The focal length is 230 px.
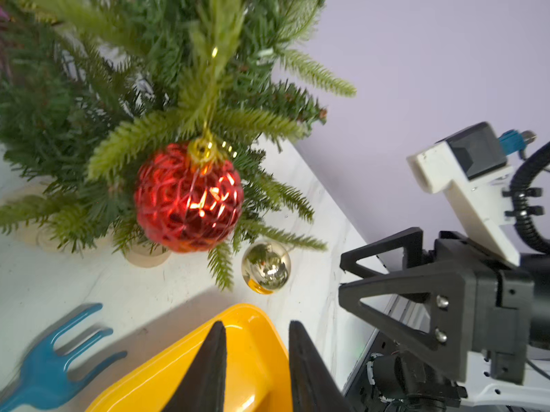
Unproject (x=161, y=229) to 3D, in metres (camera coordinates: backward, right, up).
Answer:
(-0.102, -0.052, -0.010)

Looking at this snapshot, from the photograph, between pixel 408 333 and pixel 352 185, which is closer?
pixel 408 333

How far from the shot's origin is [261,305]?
415 mm

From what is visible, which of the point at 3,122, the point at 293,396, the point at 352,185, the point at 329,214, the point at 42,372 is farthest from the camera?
the point at 352,185

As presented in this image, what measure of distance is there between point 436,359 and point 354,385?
0.340m

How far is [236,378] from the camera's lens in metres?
0.343

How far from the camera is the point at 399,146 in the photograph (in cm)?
58.5

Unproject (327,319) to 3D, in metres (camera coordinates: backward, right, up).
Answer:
(-0.471, 0.103, -0.213)

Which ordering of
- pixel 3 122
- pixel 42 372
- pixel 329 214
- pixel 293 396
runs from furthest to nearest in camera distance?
pixel 329 214, pixel 42 372, pixel 3 122, pixel 293 396

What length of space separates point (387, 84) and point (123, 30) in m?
0.604

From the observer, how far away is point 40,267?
0.942ft

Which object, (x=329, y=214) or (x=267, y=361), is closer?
(x=267, y=361)

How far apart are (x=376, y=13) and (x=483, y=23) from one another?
0.668 feet

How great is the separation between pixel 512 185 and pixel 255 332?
0.343m

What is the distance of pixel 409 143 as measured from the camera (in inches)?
22.44

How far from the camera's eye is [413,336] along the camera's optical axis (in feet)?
0.541

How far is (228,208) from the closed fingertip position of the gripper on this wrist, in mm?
53

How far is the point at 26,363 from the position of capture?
0.241 metres

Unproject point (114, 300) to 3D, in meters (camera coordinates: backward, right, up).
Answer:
(-0.312, -0.224, -0.124)

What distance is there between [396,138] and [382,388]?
497 mm

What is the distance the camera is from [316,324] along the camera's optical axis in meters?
0.454

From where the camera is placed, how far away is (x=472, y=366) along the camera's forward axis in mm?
155

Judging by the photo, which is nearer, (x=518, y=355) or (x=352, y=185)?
(x=518, y=355)

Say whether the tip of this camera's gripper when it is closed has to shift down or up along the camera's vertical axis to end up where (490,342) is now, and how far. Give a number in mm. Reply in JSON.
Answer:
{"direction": "down", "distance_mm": 27}

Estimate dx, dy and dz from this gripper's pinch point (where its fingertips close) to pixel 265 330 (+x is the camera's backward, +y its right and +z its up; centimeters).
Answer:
(-25.6, -1.0, -12.7)

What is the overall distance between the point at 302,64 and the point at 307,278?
1.307 ft

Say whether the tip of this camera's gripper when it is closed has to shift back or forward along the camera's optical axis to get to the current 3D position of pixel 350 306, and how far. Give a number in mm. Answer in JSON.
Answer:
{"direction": "forward", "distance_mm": 92}
